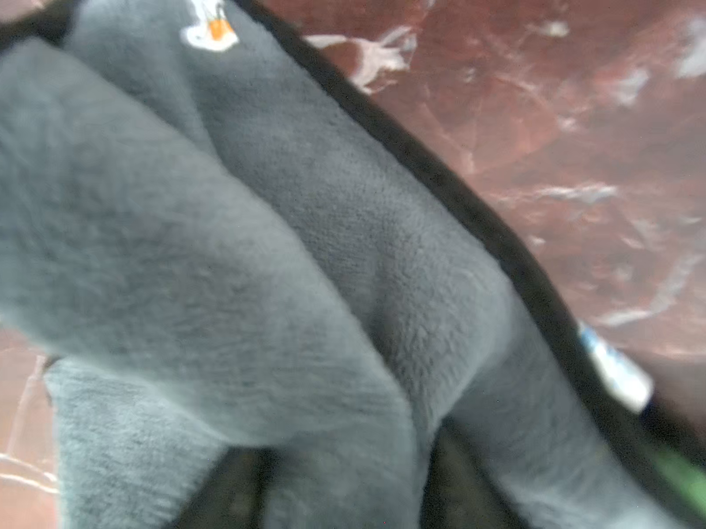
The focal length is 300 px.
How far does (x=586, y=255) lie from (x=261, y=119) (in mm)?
108

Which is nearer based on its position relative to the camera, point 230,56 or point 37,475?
point 230,56

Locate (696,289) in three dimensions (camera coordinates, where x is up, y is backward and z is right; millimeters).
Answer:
(-7, -85, 97)

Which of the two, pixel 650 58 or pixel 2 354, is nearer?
pixel 650 58

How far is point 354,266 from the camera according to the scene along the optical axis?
0.09 meters

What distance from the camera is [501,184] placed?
0.303ft

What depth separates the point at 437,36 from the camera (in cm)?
9.2

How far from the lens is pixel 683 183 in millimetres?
84

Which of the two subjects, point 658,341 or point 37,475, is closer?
point 658,341

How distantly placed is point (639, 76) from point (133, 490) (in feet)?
0.65

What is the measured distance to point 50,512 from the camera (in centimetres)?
13.5

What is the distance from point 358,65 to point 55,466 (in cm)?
20.3

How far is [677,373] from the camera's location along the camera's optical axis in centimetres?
8.8

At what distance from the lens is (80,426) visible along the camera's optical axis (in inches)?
4.25

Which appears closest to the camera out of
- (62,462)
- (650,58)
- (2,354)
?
(650,58)

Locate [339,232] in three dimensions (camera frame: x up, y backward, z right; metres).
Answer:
(0.009, -0.092, -0.004)

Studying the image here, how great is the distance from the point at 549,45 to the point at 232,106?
0.10 m

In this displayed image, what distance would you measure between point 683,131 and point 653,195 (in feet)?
0.06

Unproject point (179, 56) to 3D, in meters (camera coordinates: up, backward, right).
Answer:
(0.061, -0.092, -0.054)

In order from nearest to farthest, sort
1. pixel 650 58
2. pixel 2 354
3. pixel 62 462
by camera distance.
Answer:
pixel 650 58, pixel 62 462, pixel 2 354

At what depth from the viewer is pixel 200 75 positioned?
0.306ft

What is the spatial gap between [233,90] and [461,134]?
74 mm

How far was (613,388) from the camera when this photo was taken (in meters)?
0.09
